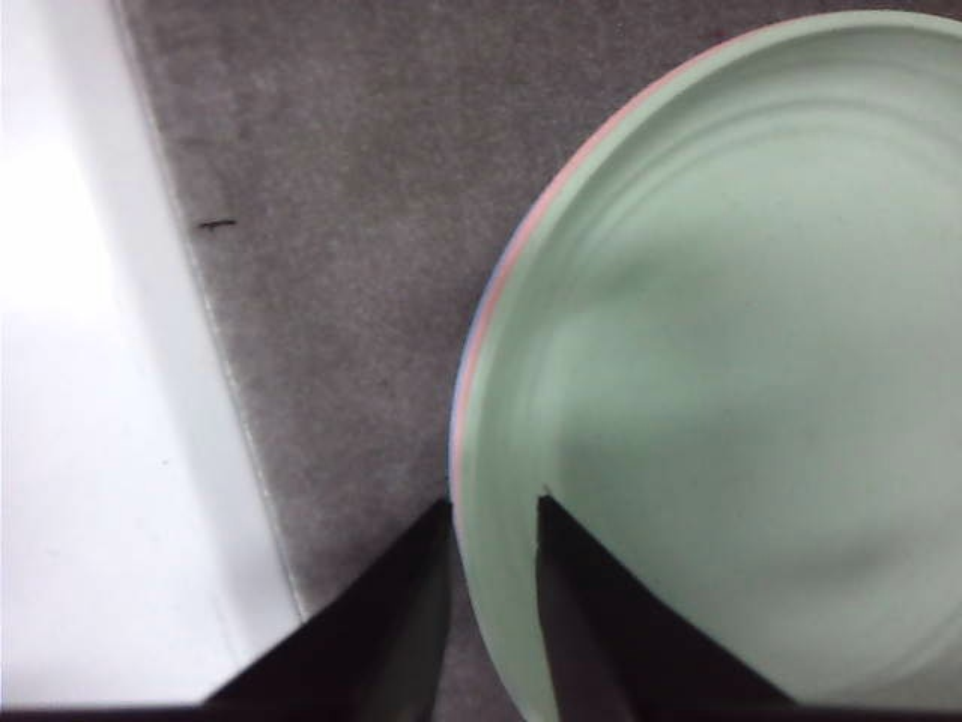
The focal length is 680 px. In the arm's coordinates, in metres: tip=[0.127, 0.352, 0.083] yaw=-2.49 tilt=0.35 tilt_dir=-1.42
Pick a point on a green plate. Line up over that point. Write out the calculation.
Green plate: at (713, 354)
Spot straight below the gripper: (483, 497)
Gap right in the image ≈ 0.060 m
Gap up in the image ≈ 0.029 m
Image right, in the arm's axes = (cos(yaw), sin(yaw)) = (cos(-2.49), sin(-2.49)) = (-0.795, -0.606)
Image up, in the arm's axes = (-sin(yaw), cos(yaw)) = (0.606, -0.795)
Move = gap right × image right + gap up × image up = 0.060 × (-0.795, -0.606) + 0.029 × (0.606, -0.795) = (-0.030, -0.059) m
New position = tip + move = (0.127, 0.352) + (-0.030, -0.059) = (0.097, 0.293) m
Length of the move = √((-0.030)² + (-0.059)²) = 0.066 m
Lined up already (within 0.02 m)? 0.066 ≥ 0.02, so no
